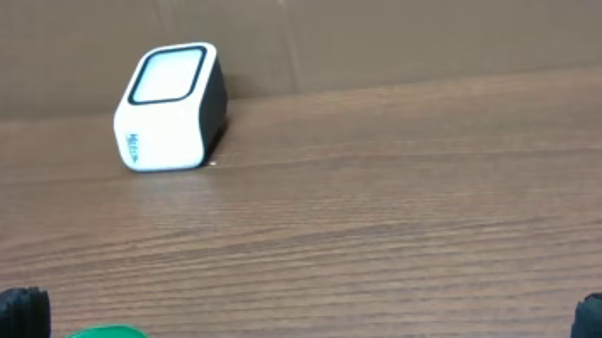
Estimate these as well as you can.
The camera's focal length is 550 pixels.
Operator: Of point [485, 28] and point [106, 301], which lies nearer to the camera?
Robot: point [106, 301]
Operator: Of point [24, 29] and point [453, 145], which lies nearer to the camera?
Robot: point [453, 145]
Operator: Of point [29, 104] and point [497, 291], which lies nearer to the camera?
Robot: point [497, 291]
